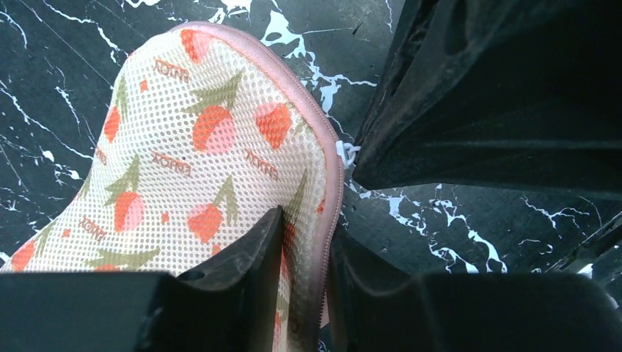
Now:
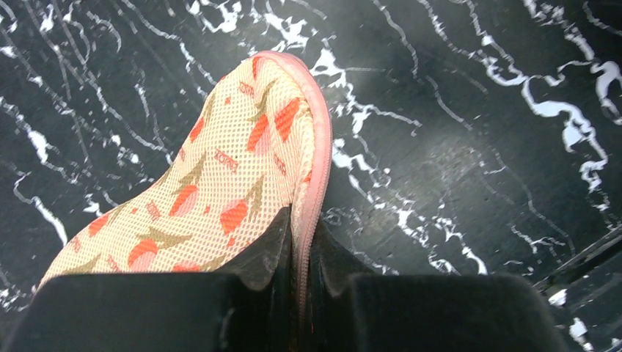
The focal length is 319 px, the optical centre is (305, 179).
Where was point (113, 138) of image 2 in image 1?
[44, 154]
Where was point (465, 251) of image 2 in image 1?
[471, 234]
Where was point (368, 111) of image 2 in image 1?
[338, 82]
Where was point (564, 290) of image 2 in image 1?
[590, 265]
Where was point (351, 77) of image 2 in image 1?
[311, 42]
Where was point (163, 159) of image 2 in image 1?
hidden
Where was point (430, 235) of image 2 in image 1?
[429, 221]
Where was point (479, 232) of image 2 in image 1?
[486, 211]
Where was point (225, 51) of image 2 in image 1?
[153, 31]
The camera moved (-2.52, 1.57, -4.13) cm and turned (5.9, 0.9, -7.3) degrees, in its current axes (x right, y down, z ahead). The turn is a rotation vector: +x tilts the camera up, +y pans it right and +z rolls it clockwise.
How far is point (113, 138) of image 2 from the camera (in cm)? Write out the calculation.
In image 1: (44, 154)
Lens distortion: small
Corrected for the turn = (44, 154) rotated by (-5.9, -0.9, 7.3) degrees = (41, 153)
Parallax in x = 41 − 113 = -72 px
Pixels from centre = 41 − 305 = -264 px
Depth = (focal length × move right − pixels from centre × move ahead) ÷ parallax = (319 × (-2.52) − (-264) × (-4.13)) ÷ (-72) = (-803.88 − 1090.32) ÷ (-72) = -1894.2 ÷ (-72) = 26.3 cm
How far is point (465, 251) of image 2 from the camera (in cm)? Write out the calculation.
In image 1: (471, 234)
Lens distortion: small
Corrected for the turn = (471, 234) rotated by (-5.9, -0.9, 7.3) degrees = (458, 289)
Parallax in y = 289 − 251 = 38 px
Pixels from centre = 289 − 179 = 110 px
Depth = (focal length × move down − pixels from centre × move ahead) ÷ parallax = (319 × 1.57 − 110 × (-4.13)) ÷ 38 = (500.83 − (-454.3)) ÷ 38 = 955.13 ÷ 38 = 25.1 cm
